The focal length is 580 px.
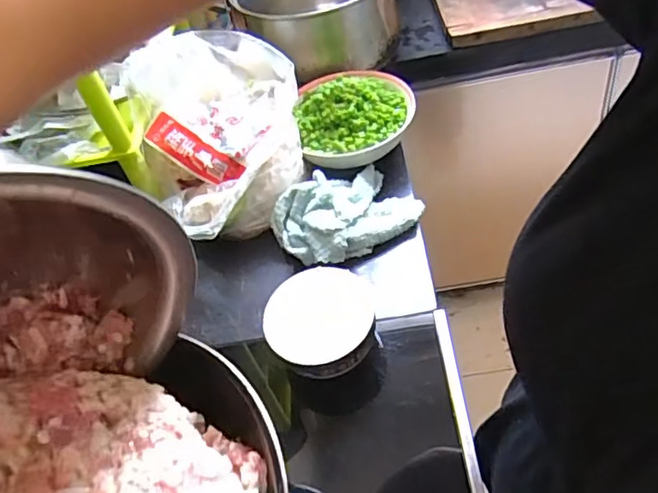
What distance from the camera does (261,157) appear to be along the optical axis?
0.663 metres

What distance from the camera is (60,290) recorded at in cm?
43.2

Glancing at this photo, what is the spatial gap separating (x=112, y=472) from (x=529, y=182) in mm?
1494

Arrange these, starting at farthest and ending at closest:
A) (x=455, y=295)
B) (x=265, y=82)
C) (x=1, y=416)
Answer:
(x=455, y=295)
(x=265, y=82)
(x=1, y=416)

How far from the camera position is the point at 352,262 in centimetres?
65.8

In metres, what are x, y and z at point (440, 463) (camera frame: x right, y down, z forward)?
(0.175, 0.338, 0.921)

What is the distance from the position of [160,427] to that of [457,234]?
1.418 meters

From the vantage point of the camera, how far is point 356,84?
74.2 cm

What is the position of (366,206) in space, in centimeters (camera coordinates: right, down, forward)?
(4.6, -4.8, 68.9)

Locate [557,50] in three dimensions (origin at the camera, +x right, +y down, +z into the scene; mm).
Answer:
(368, -315, 905)

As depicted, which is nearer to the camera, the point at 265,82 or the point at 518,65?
the point at 265,82

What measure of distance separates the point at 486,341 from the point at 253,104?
986 millimetres

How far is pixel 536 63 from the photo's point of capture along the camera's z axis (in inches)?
36.73

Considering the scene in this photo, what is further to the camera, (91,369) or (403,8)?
(403,8)

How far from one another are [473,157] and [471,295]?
37.1cm

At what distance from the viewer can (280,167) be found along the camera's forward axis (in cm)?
66.7

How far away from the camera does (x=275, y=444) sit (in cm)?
37.2

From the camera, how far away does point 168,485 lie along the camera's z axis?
0.365 metres

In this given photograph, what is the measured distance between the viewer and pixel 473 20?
2.920 feet

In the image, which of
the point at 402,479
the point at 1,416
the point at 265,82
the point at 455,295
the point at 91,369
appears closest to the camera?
the point at 1,416

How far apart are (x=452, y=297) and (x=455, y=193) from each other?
0.299 meters

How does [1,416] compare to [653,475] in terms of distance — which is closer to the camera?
[653,475]

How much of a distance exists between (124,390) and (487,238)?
1.469 metres
